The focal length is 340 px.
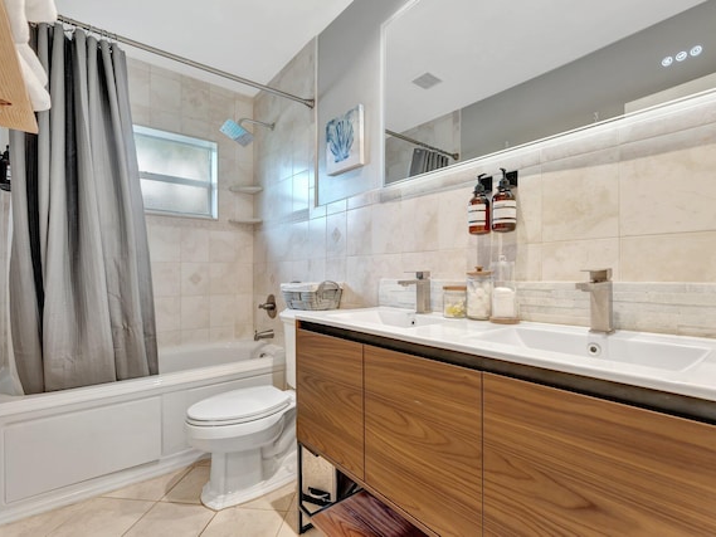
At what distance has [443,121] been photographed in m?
1.52

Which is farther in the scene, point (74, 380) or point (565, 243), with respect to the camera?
point (74, 380)

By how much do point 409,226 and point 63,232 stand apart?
1.68 meters

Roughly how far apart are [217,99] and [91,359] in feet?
7.27

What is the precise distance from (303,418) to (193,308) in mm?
1854

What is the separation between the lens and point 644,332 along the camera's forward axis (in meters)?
0.92

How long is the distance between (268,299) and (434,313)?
1.63 metres

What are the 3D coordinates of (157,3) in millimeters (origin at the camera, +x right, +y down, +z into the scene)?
(-1162, -1542, 1987)

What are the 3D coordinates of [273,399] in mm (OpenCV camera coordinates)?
(-413, 642, 1684)

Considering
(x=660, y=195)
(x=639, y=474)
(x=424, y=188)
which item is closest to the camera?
(x=639, y=474)

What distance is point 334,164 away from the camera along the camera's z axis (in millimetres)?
2049

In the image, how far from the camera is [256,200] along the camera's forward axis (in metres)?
3.05

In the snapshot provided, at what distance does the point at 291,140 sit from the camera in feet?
8.38

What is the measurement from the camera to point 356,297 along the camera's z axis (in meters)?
1.87

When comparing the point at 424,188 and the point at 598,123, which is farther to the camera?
the point at 424,188

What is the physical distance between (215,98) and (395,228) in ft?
7.28

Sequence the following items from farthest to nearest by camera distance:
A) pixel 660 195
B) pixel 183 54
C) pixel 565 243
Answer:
pixel 183 54 > pixel 565 243 > pixel 660 195

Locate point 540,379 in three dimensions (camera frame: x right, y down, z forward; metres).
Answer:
(0.35, 0.21, 0.66)

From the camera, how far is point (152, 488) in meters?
1.66

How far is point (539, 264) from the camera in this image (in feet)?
3.77

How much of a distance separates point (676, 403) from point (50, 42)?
274cm

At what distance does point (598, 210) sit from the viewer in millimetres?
1026

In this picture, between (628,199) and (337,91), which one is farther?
(337,91)
